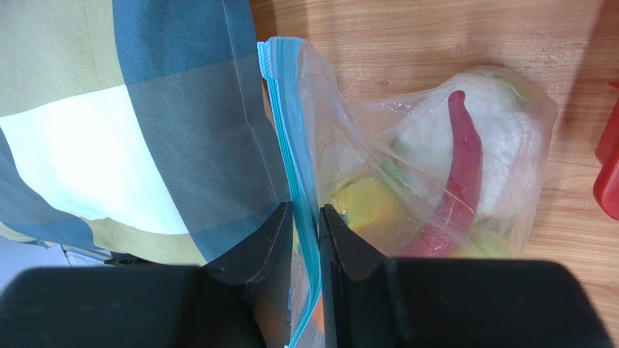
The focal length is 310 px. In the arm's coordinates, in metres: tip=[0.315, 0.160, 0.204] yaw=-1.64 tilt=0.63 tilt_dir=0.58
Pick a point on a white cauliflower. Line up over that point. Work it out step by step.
White cauliflower: at (501, 138)
Going straight down, the gripper lands at: (383, 123)
Offset right in the image ≈ 0.100 m
Offset up in the image ≈ -0.001 m
Image right, in the arm's axes = (cos(yaw), sin(yaw)) = (cos(-1.64), sin(-1.64)) = (-0.069, -0.998)
Image up, in the arm's axes = (-sin(yaw), cos(yaw)) = (0.998, -0.069)
Move = offset right × image right + offset up × image up = 0.100 × (-0.069, -0.998) + (-0.001) × (0.998, -0.069) = (-0.008, -0.100) m
New position = tip + move = (0.315, 0.160) + (-0.008, -0.100) = (0.307, 0.060) m
Distance to move = √((-0.008)² + (-0.100)²) = 0.100 m
Lined up before the move (within 0.02 m)? 0.100 ≥ 0.02, so no
